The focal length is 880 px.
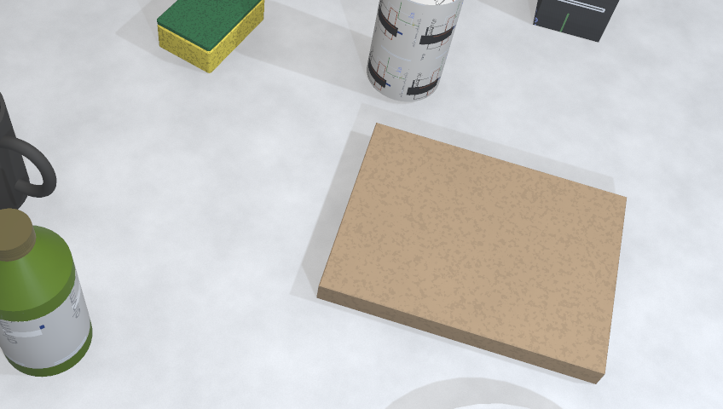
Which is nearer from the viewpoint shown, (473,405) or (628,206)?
(473,405)

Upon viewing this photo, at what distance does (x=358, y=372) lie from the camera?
0.670 m

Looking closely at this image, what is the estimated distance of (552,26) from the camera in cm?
90.3

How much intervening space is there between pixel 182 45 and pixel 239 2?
68mm

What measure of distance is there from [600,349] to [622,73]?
0.326 meters

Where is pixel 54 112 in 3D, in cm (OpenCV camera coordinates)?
(-26.8, -8.1, 77.1)

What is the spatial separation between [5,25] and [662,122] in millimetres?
630

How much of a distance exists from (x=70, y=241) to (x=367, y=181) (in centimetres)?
24.6

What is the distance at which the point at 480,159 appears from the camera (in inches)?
30.43

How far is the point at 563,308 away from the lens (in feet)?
2.295

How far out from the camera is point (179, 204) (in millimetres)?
734

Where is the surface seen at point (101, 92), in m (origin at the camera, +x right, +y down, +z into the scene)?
(-0.233, -0.100, 0.789)

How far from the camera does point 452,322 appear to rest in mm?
680

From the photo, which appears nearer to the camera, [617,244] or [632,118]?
[617,244]

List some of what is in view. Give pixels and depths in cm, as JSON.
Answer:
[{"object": "box", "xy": [480, 253], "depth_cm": 71.8}, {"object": "bottle", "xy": [39, 299], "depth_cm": 55.5}, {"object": "mug", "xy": [15, 168], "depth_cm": 68.4}]

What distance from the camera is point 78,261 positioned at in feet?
2.274

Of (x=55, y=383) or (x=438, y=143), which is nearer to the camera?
(x=55, y=383)

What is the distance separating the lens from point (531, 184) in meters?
0.765
